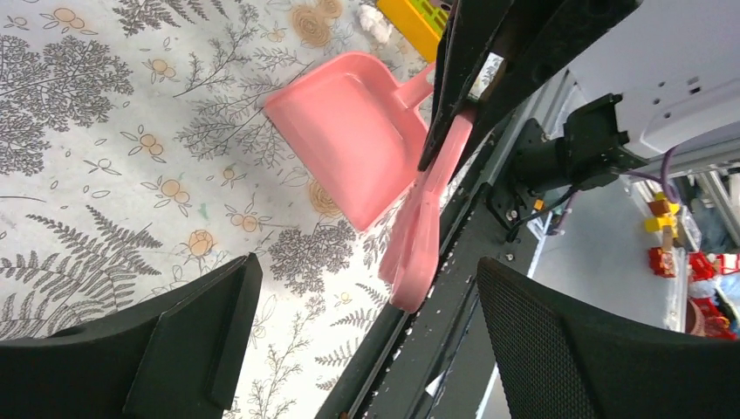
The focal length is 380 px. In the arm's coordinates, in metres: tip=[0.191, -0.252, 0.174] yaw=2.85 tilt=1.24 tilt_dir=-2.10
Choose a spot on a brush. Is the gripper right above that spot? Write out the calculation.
Brush: at (423, 236)
Spot straight below the gripper: (244, 291)
Gap right in the picture ≈ 0.014 m
Gap up in the picture ≈ 0.008 m
Picture right, in the arm's axes = (cos(yaw), sin(yaw)) = (cos(2.85), sin(2.85)) = (-0.958, 0.287)
Picture up, in the arm's axes = (-sin(yaw), cos(yaw)) = (-0.287, -0.958)
Move = gap right · picture right + gap up · picture up = 0.014 · (-0.958, 0.287) + 0.008 · (-0.287, -0.958) = (-0.016, -0.004) m
New position = tip + move = (0.191, -0.252) + (-0.016, -0.004) = (0.175, -0.256) m
Distance to move = √((-0.016)² + (-0.004)²) = 0.016 m
Lined up (within 0.02 m)? 0.016 < 0.02, so yes
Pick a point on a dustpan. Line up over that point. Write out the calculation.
Dustpan: at (348, 148)
Spot straight below the gripper: (244, 291)
Gap right in the picture ≈ 0.085 m
Gap up in the picture ≈ 0.140 m
Picture right, in the arm's axes = (cos(yaw), sin(yaw)) = (cos(2.85), sin(2.85)) = (-0.958, 0.287)
Picture up, in the arm's axes = (-sin(yaw), cos(yaw)) = (-0.287, -0.958)
Move = gap right · picture right + gap up · picture up = 0.085 · (-0.958, 0.287) + 0.140 · (-0.287, -0.958) = (-0.122, -0.110) m
New position = tip + move = (0.191, -0.252) + (-0.122, -0.110) = (0.069, -0.362) m
Distance to move = √((-0.122)² + (-0.110)²) = 0.164 m
Lined up before the move (within 0.02 m)? 0.164 ≥ 0.02, so no
